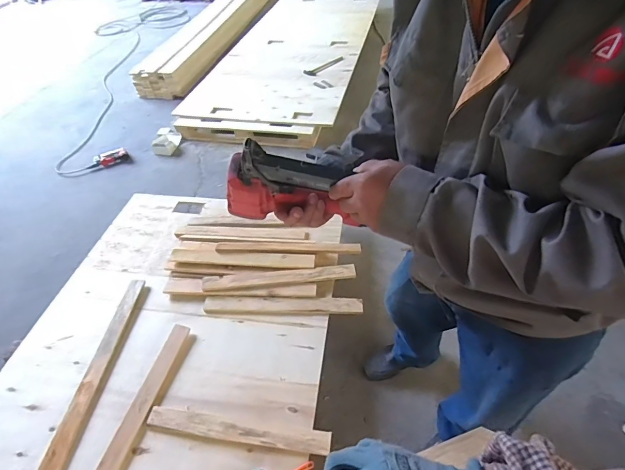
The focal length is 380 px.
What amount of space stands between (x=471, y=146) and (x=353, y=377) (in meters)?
1.100

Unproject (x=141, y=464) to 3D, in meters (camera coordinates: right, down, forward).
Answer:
(-0.477, 0.639, 1.054)

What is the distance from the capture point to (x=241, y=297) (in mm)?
1418

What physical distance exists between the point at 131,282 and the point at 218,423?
2.203 ft

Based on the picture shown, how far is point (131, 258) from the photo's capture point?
63.49 inches

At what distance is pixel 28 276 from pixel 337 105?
188.4cm

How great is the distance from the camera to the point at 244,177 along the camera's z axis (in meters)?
0.564

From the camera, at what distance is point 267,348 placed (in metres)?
1.292

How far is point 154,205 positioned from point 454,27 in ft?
5.549

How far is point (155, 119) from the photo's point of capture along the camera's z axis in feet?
8.310

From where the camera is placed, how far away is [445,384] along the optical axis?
1.313 m

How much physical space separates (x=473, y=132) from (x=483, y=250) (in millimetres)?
146

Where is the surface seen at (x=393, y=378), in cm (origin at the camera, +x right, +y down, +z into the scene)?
(29.0, 51.4, 136.0)

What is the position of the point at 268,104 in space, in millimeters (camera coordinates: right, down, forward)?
(-282, -826, 2398)

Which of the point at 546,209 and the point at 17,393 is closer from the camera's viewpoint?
the point at 546,209

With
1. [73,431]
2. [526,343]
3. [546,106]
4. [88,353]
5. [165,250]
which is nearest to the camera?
[546,106]

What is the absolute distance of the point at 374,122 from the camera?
0.663m

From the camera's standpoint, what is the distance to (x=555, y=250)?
14.25 inches

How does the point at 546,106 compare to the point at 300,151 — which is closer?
the point at 546,106

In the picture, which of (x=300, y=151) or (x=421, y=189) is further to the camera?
(x=300, y=151)

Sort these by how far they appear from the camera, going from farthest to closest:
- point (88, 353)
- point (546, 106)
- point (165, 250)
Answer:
point (165, 250), point (88, 353), point (546, 106)

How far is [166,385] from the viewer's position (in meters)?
1.202

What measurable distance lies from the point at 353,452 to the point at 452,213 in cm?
27.5
